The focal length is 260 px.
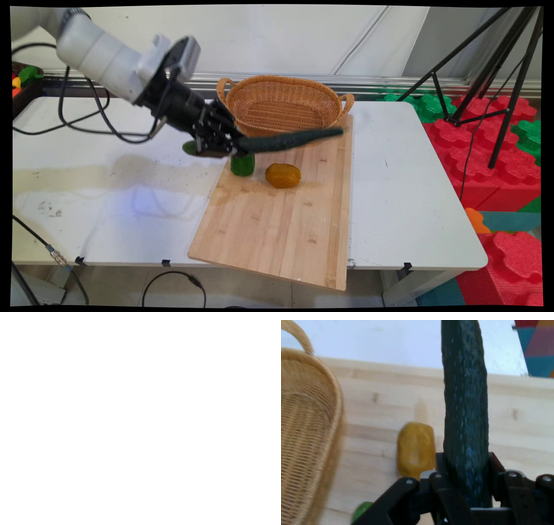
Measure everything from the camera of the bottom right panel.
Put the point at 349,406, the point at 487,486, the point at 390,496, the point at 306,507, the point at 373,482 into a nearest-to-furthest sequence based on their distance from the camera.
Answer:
the point at 390,496 → the point at 487,486 → the point at 306,507 → the point at 373,482 → the point at 349,406

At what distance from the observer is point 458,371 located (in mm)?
158

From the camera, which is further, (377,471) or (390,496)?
(377,471)

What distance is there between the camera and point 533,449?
0.400 meters

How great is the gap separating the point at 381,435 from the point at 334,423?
0.085 meters

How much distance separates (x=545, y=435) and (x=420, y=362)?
0.258 m

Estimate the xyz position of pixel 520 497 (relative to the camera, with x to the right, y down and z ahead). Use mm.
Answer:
(43, 31, 108)

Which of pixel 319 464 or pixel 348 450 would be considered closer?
pixel 319 464

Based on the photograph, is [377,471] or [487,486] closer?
[487,486]

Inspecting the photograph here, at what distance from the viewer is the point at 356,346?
0.537 m

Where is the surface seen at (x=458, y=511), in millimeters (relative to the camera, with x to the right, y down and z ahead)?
(16, 34, 100)

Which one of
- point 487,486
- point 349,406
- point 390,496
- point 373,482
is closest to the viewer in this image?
point 390,496

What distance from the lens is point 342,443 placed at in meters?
0.432

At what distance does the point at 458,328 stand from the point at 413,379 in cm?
32.2

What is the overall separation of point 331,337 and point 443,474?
505mm

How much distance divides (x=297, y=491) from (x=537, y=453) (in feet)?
1.221

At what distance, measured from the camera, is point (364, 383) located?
0.487m

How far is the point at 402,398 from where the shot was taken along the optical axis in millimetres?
464

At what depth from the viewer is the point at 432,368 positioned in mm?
490

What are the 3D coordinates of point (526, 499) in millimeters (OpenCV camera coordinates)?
(45, 32, 107)

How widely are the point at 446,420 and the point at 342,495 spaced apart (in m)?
0.287

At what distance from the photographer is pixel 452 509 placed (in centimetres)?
10.2

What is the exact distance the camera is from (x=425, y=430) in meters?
0.376
